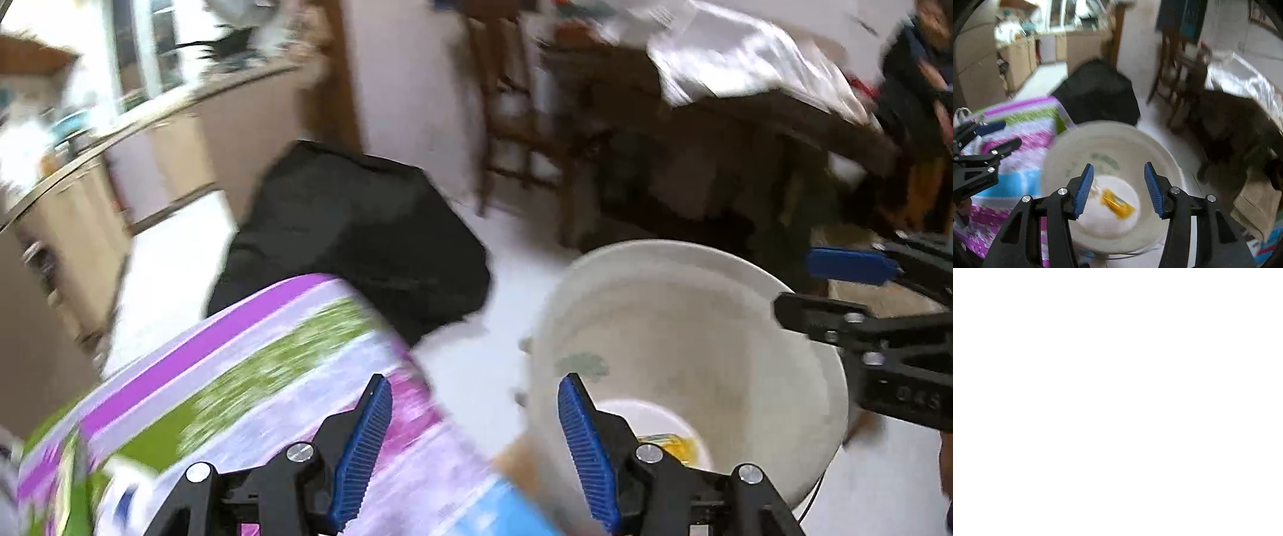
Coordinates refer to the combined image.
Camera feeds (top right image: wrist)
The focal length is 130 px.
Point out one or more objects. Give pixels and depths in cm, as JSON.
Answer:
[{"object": "pale crumpled scrap", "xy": [1095, 189], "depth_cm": 36.1}, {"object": "bucket", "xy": [1109, 143], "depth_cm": 31.8}, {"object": "black bag", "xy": [1096, 94], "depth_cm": 100.1}, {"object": "yellow wrapper", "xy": [1118, 203], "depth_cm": 32.7}, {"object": "white tile floor", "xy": [1160, 114], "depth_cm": 138.4}]

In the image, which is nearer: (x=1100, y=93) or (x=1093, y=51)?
(x=1100, y=93)

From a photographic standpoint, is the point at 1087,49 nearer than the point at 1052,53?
Yes

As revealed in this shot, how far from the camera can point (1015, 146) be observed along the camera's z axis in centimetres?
12.6

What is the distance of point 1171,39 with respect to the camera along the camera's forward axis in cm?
96.1

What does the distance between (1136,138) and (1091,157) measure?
138mm

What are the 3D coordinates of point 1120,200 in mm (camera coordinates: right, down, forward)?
(7, 197, 341)

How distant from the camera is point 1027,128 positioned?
1.017 feet

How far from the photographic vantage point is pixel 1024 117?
337 mm

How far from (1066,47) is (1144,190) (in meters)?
1.623

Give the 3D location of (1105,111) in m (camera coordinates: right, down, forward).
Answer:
(-0.103, -0.191, 1.042)

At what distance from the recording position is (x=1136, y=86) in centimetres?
152.2

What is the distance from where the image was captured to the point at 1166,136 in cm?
114.8

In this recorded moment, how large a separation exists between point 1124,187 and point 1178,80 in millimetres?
1276

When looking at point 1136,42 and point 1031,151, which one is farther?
point 1136,42

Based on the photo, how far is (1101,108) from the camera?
1028mm

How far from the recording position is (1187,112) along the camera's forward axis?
1498 millimetres

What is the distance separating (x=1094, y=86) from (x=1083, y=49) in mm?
706
